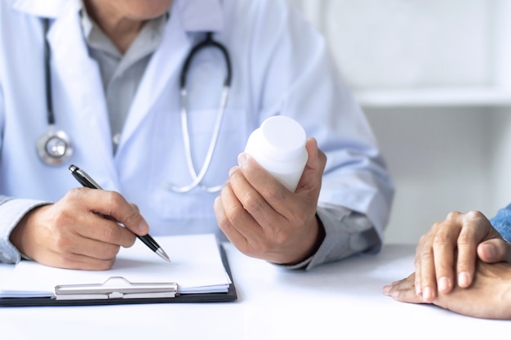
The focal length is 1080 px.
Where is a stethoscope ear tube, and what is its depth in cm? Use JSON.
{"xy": [217, 122], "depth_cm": 135.7}
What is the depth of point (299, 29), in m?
1.44
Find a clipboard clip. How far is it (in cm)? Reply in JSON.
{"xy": [115, 289], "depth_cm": 97.6}
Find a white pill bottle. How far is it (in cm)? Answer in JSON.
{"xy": [280, 149], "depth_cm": 93.9}
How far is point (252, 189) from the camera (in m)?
0.98
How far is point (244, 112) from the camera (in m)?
1.37
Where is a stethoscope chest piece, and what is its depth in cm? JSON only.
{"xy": [55, 147], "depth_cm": 130.7}
